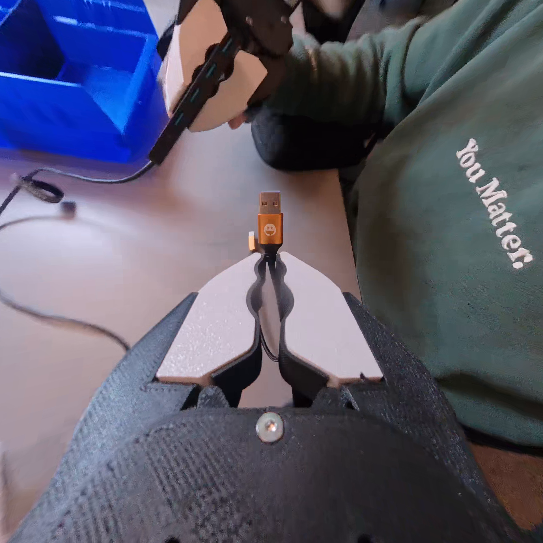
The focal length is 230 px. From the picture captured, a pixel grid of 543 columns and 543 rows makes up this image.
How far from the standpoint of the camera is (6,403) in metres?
0.20

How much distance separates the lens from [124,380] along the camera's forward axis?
0.06 metres

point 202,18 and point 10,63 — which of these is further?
point 10,63

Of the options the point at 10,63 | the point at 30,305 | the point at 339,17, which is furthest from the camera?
the point at 339,17

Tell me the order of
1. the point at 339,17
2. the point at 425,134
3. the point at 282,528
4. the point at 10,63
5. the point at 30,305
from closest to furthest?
1. the point at 282,528
2. the point at 30,305
3. the point at 425,134
4. the point at 10,63
5. the point at 339,17

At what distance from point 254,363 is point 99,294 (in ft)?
0.82

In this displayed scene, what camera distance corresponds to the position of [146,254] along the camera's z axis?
269mm

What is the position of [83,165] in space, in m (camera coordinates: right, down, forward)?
(-0.247, -0.140, 0.300)

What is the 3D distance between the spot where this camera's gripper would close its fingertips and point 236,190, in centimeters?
21.3

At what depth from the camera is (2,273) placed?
0.782ft

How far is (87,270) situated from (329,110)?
14.81 inches

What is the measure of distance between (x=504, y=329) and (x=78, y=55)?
63.5cm

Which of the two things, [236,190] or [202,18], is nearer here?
[202,18]

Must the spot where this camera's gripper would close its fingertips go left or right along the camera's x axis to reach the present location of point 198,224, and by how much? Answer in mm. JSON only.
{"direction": "left", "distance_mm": 94}

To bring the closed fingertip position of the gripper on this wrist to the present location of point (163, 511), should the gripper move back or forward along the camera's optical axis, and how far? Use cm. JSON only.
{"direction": "back", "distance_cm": 10.5}

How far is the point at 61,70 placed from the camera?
0.35 meters

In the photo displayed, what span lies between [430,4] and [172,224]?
3.99 m

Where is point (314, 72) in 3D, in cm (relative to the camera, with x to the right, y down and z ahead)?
(5.3, -25.0, 28.6)

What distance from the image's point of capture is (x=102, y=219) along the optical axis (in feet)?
0.91

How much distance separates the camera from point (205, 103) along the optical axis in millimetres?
175

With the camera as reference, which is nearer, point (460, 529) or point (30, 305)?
point (460, 529)

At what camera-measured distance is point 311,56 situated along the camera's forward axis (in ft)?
0.92

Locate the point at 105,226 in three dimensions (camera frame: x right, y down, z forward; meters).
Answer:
(-0.200, -0.054, 0.274)

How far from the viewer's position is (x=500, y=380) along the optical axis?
0.18 metres

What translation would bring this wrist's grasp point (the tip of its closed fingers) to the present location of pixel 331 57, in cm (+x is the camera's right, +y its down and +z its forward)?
(7.7, -26.6, 14.9)

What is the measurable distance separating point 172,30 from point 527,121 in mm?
292

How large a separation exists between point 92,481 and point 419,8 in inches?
156.39
